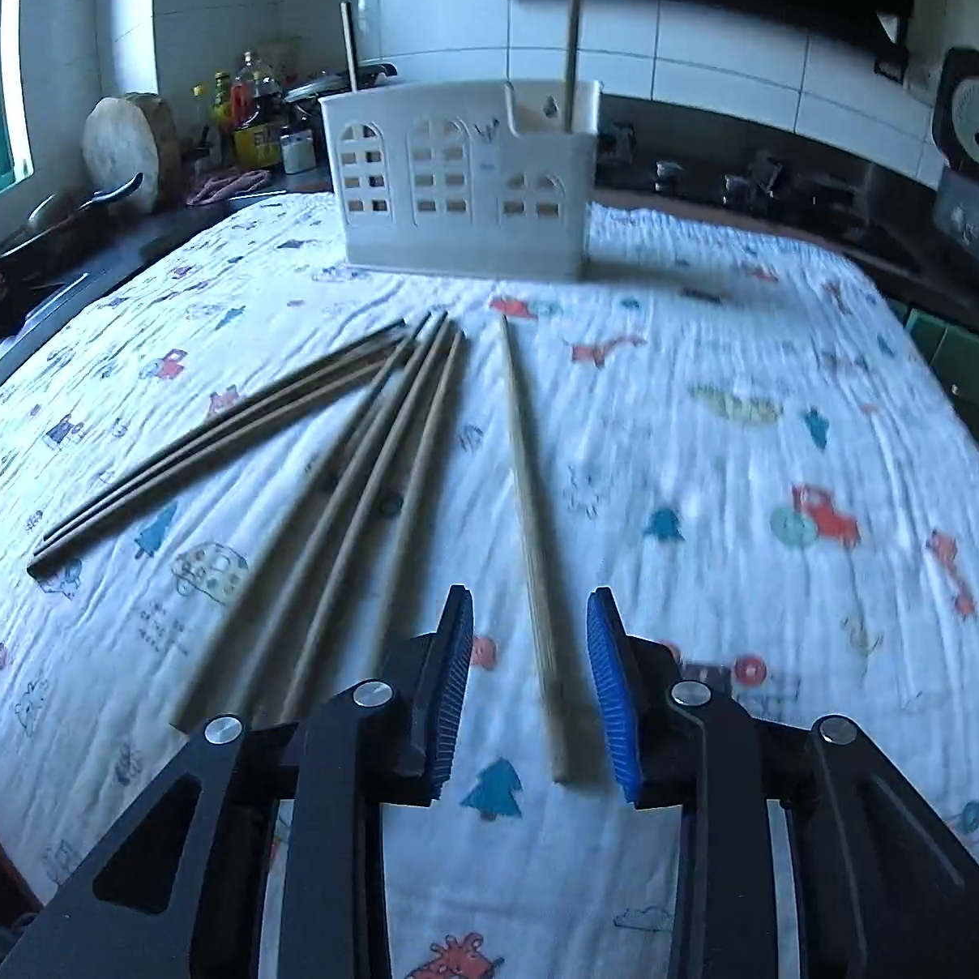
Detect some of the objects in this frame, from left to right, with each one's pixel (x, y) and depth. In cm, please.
wooden chopstick: [201, 698], 12.6 cm
wooden chopstick: [207, 430], 21.6 cm
wooden chopstick: [250, 683], 13.2 cm
wooden chopstick: [301, 682], 13.3 cm
black rice cooker: [302, 101], 78.0 cm
wooden chopstick: [417, 485], 18.7 cm
white plastic basket: [485, 178], 28.2 cm
gas stove: [828, 207], 65.5 cm

